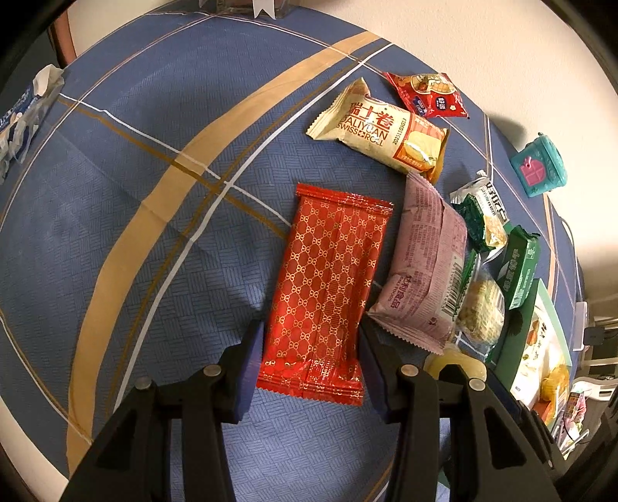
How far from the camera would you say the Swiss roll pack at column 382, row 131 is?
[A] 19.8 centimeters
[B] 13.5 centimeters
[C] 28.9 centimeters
B
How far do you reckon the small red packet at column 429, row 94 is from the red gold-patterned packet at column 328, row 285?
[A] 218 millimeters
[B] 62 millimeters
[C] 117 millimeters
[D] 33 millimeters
A
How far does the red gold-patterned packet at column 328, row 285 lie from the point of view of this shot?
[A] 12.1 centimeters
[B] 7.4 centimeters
A
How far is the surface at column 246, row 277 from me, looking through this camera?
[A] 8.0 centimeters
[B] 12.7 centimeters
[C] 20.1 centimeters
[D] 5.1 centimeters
B
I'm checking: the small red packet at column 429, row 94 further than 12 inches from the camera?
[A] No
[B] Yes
A
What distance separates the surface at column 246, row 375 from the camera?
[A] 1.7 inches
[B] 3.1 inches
B
